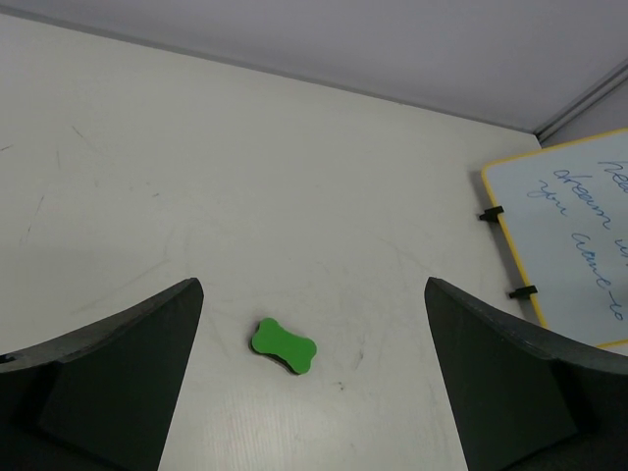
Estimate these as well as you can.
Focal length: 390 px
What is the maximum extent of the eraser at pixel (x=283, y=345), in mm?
71 millimeters

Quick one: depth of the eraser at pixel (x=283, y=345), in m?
0.423 meters

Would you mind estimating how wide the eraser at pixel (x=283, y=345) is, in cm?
3.5 centimeters

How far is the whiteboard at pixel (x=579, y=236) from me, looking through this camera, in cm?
62.2 centimeters

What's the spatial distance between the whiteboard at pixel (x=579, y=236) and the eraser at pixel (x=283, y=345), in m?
0.521 meters

